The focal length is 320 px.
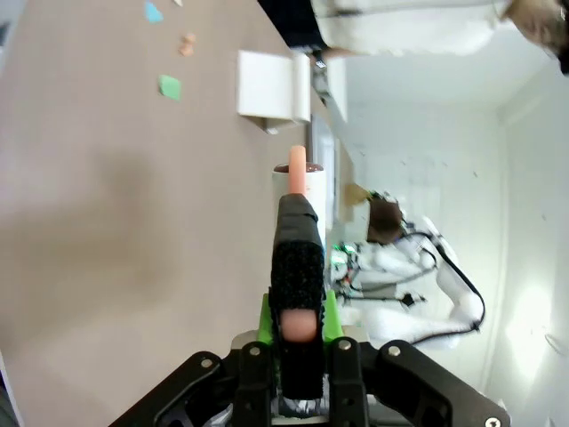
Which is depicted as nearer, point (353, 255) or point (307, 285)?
point (307, 285)

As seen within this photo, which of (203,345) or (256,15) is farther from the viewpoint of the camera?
(256,15)

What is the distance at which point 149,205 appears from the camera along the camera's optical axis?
0.28m

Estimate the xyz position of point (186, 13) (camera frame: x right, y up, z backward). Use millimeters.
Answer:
(-121, 250, -299)

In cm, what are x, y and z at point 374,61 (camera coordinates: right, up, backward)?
(94.2, 188.9, -319.0)

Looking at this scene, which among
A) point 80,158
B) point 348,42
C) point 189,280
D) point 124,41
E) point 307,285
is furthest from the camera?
point 348,42

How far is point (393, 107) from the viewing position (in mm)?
4139

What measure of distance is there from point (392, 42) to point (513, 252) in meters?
3.58

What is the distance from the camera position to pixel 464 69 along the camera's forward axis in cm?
286.6

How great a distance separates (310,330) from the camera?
0.12 meters

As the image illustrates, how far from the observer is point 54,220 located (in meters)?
0.18

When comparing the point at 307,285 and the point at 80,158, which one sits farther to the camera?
the point at 80,158

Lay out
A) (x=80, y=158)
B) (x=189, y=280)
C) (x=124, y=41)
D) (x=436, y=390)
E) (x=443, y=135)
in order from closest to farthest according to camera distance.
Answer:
(x=436, y=390)
(x=80, y=158)
(x=124, y=41)
(x=189, y=280)
(x=443, y=135)

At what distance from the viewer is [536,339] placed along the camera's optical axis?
8.150ft

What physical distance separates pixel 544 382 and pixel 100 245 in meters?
3.52

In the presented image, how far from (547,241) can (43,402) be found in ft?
11.86

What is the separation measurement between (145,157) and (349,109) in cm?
449.4

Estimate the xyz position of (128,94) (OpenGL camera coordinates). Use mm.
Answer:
(-142, 118, -239)

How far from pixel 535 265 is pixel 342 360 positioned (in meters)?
3.69

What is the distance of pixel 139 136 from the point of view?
26.0 cm

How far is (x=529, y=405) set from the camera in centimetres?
228.5

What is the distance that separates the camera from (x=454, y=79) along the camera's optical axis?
3.14 m

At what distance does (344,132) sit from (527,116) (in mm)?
2486
